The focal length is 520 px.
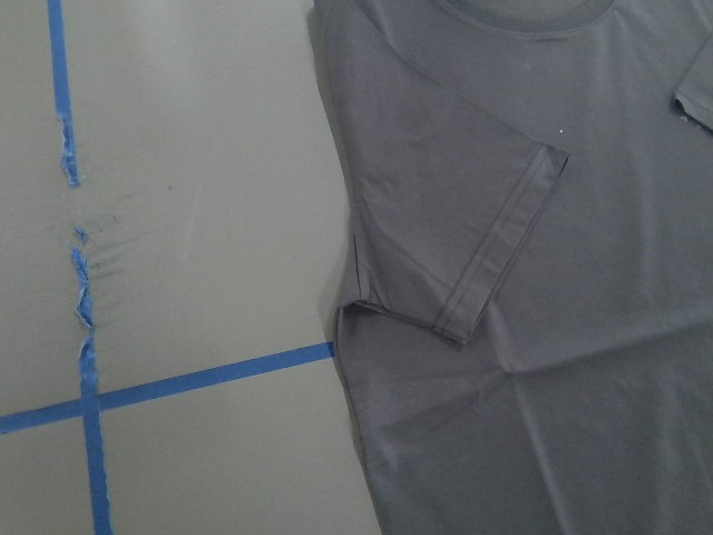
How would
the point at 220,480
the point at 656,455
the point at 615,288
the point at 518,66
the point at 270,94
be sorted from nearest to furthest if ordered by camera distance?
the point at 220,480 → the point at 656,455 → the point at 615,288 → the point at 270,94 → the point at 518,66

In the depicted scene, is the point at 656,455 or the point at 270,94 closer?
the point at 656,455

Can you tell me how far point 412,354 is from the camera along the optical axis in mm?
333

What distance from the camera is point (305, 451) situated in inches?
12.22

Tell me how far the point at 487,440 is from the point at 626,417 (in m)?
0.10

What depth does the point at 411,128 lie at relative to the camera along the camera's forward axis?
1.276ft

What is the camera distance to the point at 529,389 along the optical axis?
1.096 feet

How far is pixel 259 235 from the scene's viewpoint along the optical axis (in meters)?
0.35

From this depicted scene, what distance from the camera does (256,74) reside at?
392mm

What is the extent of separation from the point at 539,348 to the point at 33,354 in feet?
1.04

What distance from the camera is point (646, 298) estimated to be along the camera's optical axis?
0.36 metres

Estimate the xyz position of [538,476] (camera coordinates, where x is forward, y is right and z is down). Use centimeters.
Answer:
(31.7, 11.1, 12.6)

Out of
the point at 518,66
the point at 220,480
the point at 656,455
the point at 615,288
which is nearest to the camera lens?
the point at 220,480

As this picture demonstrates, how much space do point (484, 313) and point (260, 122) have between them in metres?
0.21

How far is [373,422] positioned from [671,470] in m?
0.19

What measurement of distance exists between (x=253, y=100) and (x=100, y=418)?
239 mm

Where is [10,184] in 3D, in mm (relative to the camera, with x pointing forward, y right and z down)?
(345, -231, -58)

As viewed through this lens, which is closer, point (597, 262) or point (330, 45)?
point (597, 262)

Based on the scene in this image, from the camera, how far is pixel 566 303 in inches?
13.98

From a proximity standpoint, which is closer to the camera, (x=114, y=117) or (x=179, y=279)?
(x=179, y=279)

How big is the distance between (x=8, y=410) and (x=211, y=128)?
0.22m

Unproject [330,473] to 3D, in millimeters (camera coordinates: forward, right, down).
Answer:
(308, -16, 120)

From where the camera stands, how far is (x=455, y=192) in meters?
0.37
